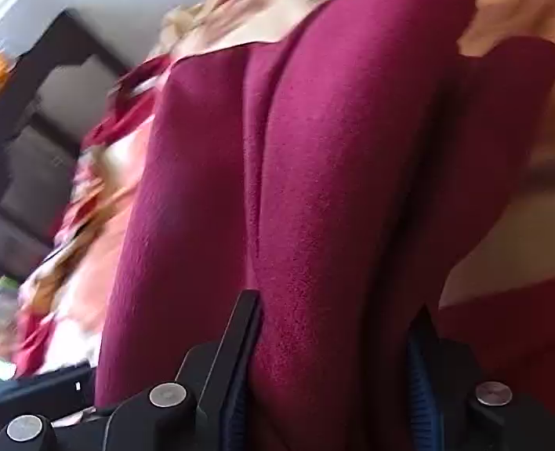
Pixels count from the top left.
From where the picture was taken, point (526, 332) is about 164 millimeters away.
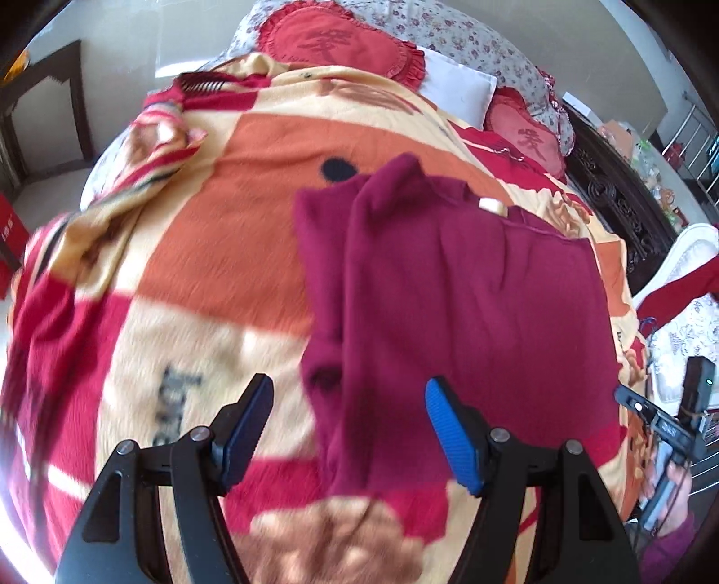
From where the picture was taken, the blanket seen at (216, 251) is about 171 millimeters away.
